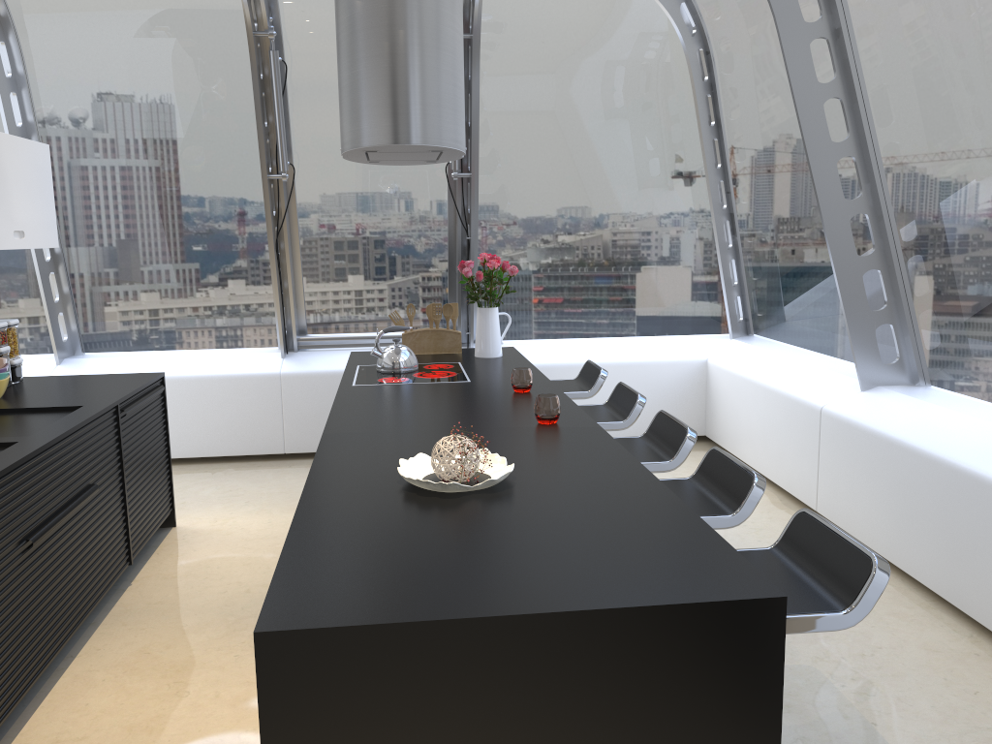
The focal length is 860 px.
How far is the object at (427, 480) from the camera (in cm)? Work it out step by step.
Edges: (396, 469), (514, 468)
Actual size ≈ 33.9 cm
Size in pixels = √((514 - 396)² + (469 - 468)²) = 118 px
Distance from the camera = focal length × actual size / size in pixels = 860 × 33.9 / 118 = 247.1 cm
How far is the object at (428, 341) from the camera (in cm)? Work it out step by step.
Edges: (402, 342), (461, 341)
Actual size ≈ 35.2 cm
Size in pixels = √((461 - 402)² + (342 - 341)²) = 59 px
Distance from the camera = focal length × actual size / size in pixels = 860 × 35.2 / 59 = 513.1 cm
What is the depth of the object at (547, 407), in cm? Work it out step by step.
Edges: (547, 393), (547, 424)
Actual size ≈ 11.6 cm
Size in pixels = 424 - 393 = 31 px
Distance from the camera = focal length × actual size / size in pixels = 860 × 11.6 / 31 = 321.8 cm
